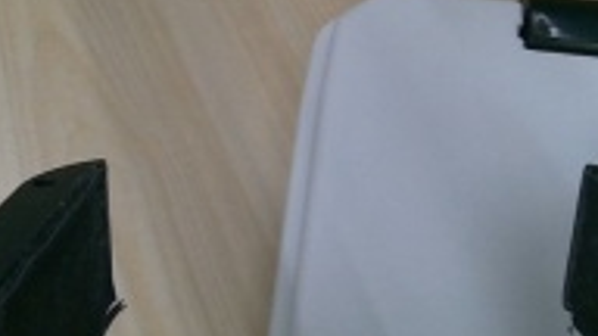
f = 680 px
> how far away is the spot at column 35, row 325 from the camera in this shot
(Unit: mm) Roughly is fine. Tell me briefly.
The spot at column 35, row 325 sits about 74 millimetres away.
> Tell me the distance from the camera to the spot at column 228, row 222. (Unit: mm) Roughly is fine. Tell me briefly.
The spot at column 228, row 222 sits about 189 millimetres away.
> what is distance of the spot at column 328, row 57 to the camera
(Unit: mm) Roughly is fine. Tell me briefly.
The spot at column 328, row 57 sits about 182 millimetres away.
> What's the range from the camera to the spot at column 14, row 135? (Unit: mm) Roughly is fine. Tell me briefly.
Close to 198 millimetres.
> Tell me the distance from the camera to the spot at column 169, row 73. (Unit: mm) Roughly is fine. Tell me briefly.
It's 208 millimetres away.
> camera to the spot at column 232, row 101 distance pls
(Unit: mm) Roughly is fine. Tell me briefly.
204 millimetres or so.
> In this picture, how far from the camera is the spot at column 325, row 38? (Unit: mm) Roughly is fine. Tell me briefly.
About 191 millimetres.
